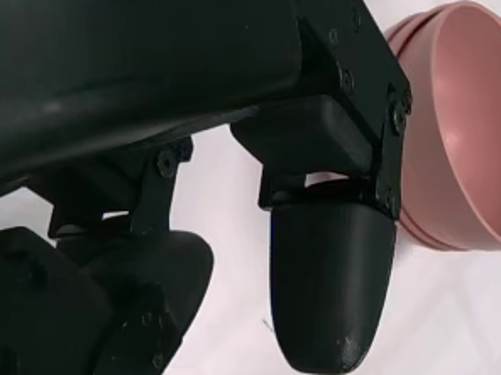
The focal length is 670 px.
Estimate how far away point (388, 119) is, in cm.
13.0
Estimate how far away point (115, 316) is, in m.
0.101
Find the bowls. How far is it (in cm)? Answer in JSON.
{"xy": [483, 125], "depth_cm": 37.6}
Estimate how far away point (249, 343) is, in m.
0.325
